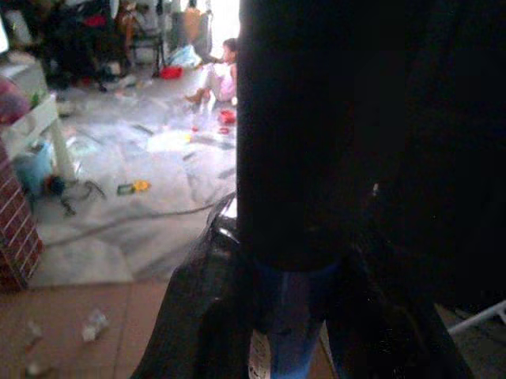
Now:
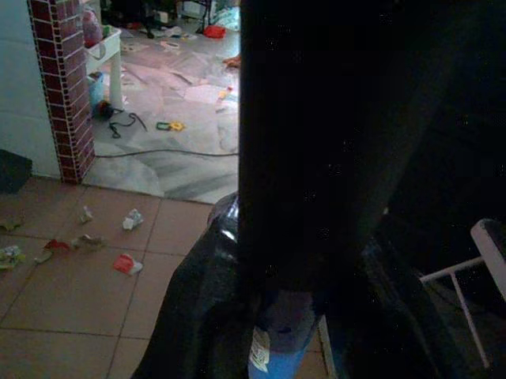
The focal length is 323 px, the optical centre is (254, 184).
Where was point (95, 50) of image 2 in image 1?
[20, 124]
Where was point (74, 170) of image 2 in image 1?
[13, 275]
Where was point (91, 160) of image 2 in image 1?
[38, 254]
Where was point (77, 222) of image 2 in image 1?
[20, 348]
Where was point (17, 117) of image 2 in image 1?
out of view
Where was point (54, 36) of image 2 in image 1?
out of view
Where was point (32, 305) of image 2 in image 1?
out of view
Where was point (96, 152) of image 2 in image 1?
[45, 242]
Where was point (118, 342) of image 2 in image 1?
out of view
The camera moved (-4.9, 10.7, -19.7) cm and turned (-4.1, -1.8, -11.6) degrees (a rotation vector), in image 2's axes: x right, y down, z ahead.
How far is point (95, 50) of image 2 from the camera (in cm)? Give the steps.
Same point in image 1: (20, 124)
Lens distortion: small
Corrected for the turn = (20, 124) rotated by (4.1, 1.8, 11.6) degrees = (49, 56)
Disparity in x = 49 - 95 = -46 px
Pixels from centre = 49 - 254 = -205 px
Depth = (focal length * move right - pixels from centre * move ahead) / disparity = (323 * (-4.9) - (-205) * (-19.7)) / (-46) = (-1582.7 - 4038.5) / (-46) = -5621.2 / (-46) = 122.2 cm
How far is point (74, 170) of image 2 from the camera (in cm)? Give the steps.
Same point in image 1: (13, 275)
Lens distortion: small
Corrected for the turn = (13, 275) rotated by (4.1, 1.8, 11.6) degrees = (21, 202)
Disparity in x = 21 - 74 = -53 px
Pixels from centre = 21 - 254 = -233 px
Depth = (focal length * move right - pixels from centre * move ahead) / disparity = (323 * (-4.9) - (-233) * (-19.7)) / (-53) = (-1582.7 - 4590.1) / (-53) = -6172.8 / (-53) = 116.5 cm
